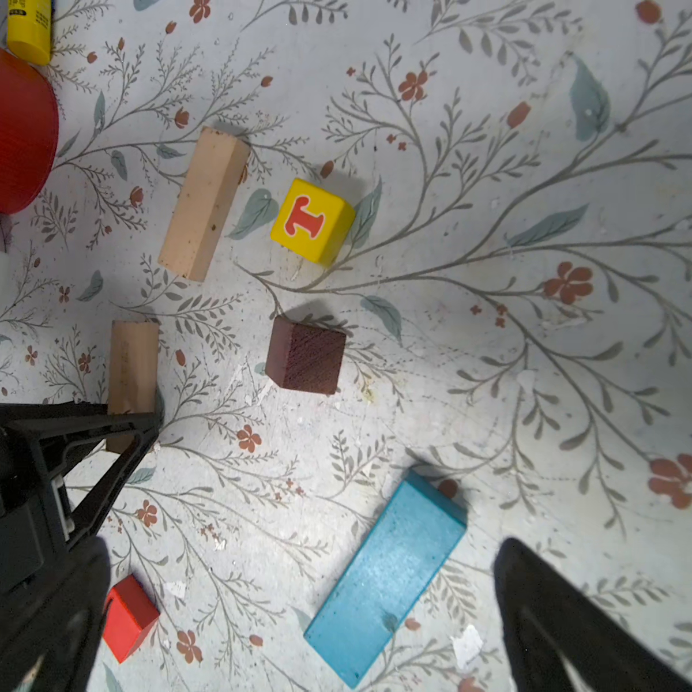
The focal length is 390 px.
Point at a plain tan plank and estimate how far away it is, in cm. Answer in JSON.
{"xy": [221, 154], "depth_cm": 20.6}
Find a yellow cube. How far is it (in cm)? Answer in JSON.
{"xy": [313, 224], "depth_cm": 17.7}
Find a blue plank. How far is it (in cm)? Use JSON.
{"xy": [417, 531], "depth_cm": 16.2}
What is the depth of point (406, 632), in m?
0.178
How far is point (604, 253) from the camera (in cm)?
14.9
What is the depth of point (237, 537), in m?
0.214
